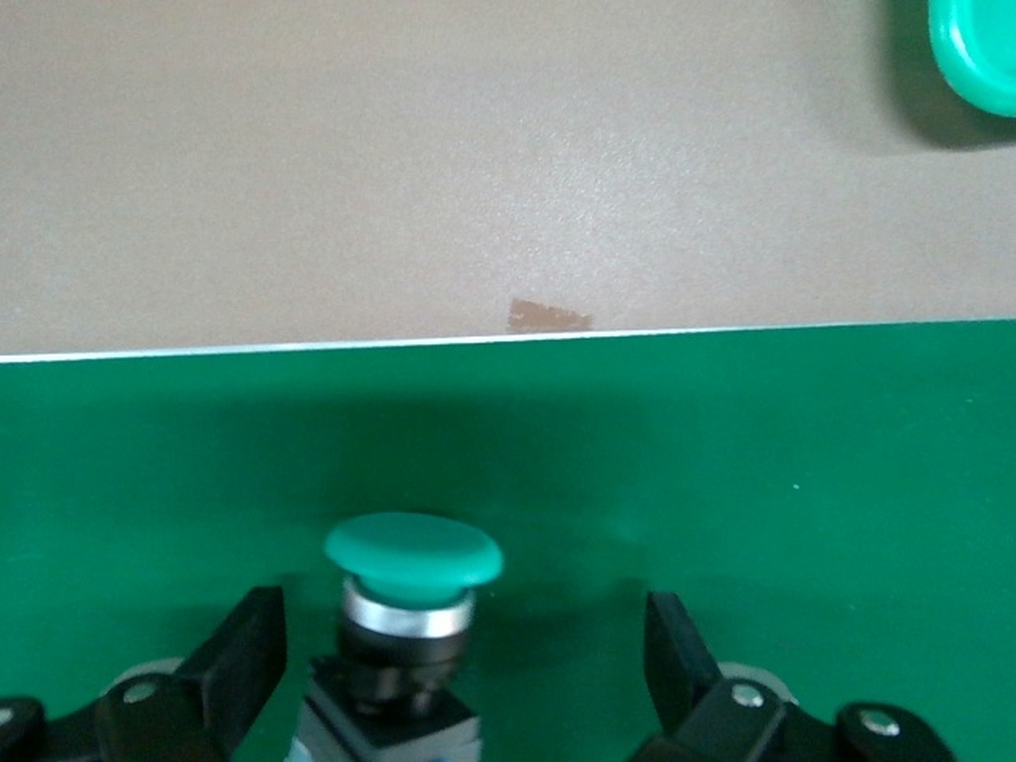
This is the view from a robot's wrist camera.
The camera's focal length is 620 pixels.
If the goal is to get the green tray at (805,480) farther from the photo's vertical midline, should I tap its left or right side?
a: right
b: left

b

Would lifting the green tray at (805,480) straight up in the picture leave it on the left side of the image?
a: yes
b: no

b

